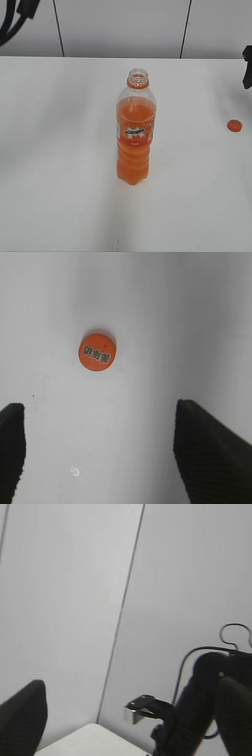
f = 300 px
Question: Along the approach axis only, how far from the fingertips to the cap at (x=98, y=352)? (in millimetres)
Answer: The cap at (x=98, y=352): 109mm.

